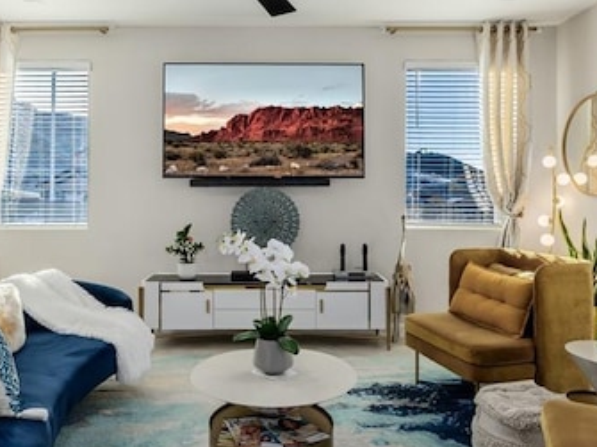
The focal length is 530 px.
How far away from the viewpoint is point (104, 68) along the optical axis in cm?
448

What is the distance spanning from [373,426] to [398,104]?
9.39ft

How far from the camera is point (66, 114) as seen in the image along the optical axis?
14.8 ft

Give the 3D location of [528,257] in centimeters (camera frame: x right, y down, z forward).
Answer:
(143, 20, 348)

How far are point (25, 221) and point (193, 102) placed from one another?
6.11 ft

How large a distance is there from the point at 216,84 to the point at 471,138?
2329 mm

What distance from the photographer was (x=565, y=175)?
4321mm

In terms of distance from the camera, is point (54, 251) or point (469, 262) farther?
point (54, 251)

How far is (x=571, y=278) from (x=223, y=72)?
9.92 feet

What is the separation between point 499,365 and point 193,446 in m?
1.63

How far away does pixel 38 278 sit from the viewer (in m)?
3.17

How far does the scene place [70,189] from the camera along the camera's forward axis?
15.0 feet

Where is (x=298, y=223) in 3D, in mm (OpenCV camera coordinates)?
(-18, -6, 4564)

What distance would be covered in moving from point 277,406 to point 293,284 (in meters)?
0.66

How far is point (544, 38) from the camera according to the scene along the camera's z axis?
188 inches

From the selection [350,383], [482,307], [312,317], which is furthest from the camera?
[312,317]

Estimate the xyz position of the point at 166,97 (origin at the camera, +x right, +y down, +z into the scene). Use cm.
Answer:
(-115, -110, 441)

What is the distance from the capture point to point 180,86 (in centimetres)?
443

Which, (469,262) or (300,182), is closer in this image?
(469,262)

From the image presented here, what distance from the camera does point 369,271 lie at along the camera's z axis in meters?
4.70

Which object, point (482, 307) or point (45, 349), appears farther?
point (482, 307)

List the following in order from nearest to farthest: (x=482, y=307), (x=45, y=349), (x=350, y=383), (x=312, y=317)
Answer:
(x=350, y=383) → (x=45, y=349) → (x=482, y=307) → (x=312, y=317)

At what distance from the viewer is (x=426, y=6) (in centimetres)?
413
